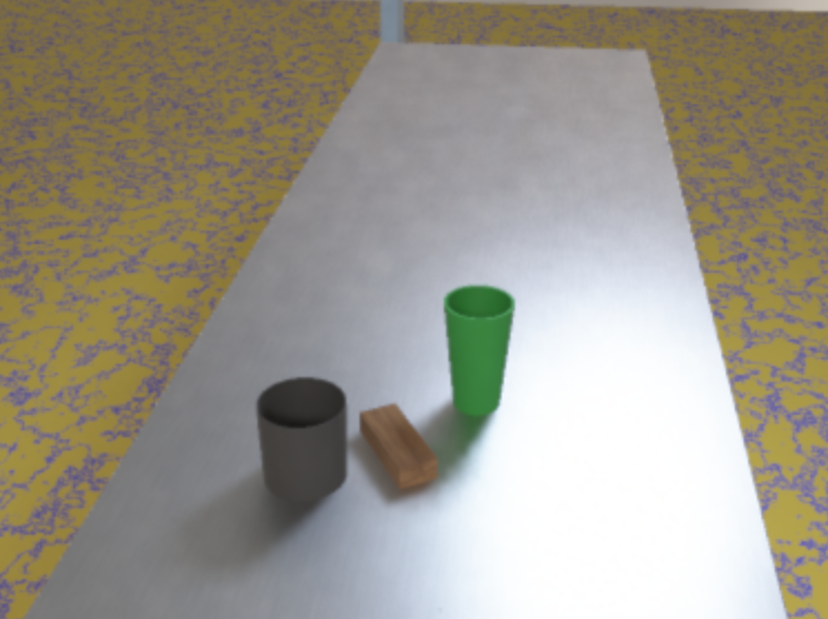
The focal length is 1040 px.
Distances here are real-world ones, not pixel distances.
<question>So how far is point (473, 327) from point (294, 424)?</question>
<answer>186 mm</answer>
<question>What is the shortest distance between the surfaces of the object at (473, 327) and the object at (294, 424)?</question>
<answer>124 mm</answer>
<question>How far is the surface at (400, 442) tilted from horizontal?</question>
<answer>1°</answer>
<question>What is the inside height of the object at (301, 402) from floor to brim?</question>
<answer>69 mm</answer>
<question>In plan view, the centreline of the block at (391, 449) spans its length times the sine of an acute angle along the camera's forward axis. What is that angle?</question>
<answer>66°</answer>
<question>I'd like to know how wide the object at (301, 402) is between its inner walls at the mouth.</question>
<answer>75 mm</answer>
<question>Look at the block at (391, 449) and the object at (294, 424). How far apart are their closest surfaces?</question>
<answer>30 mm</answer>
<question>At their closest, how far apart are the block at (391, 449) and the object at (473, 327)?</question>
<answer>60 mm</answer>
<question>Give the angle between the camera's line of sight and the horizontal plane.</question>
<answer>30°</answer>
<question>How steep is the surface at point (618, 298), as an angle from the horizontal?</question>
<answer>0°</answer>
